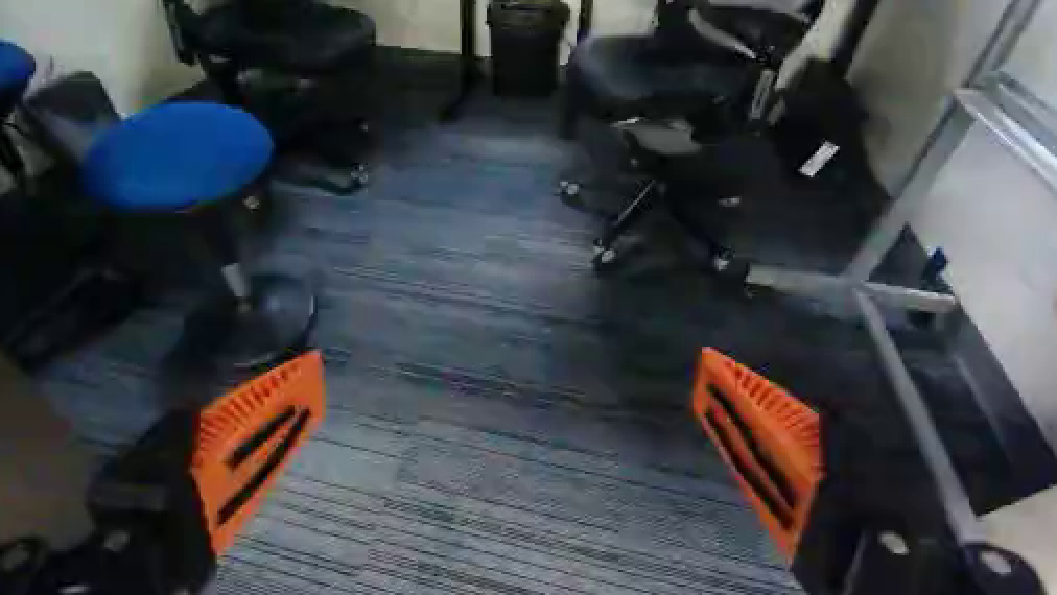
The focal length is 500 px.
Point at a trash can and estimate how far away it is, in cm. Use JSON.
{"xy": [523, 26], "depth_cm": 227.7}
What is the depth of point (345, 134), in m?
2.101
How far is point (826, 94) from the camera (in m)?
1.972
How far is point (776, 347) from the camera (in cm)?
131.5
